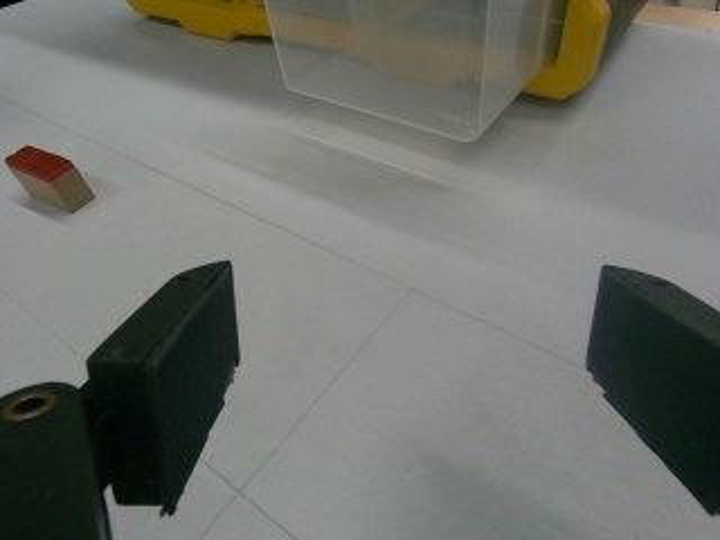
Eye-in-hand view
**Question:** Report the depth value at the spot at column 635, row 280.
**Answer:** Its depth is about 0.088 metres.

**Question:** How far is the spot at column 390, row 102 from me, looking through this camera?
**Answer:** That's 0.227 metres.

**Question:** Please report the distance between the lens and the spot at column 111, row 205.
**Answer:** Maybe 0.250 metres.

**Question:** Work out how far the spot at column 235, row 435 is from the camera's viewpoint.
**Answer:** Roughly 0.158 metres.

